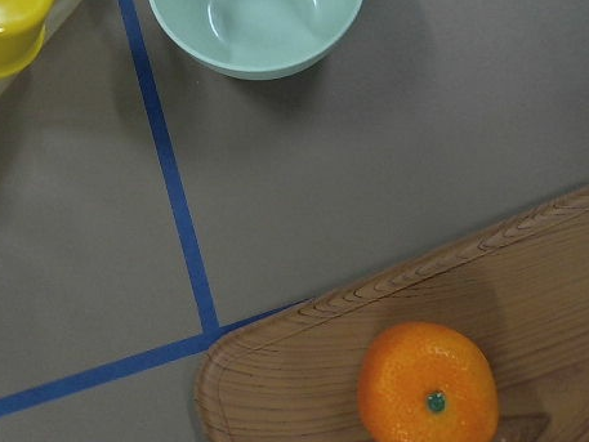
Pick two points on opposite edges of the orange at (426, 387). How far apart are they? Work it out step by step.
Real span ≈ 6.7 cm
Edge pixels: (358, 387), (495, 387)
Span in pixels = 495 − 358 = 137 px
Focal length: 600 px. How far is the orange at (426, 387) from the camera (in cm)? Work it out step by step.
Depth = focal length × real span ÷ span in pixels = 600 × 6.7 ÷ 137 = 29.3 cm
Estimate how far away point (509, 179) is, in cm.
38.7
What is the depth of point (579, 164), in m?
0.391
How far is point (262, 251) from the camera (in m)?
0.370
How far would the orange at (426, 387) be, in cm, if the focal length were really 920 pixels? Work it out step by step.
Depth = focal length × real span ÷ span in pixels = 920 × 6.7 ÷ 137 = 45.0 cm
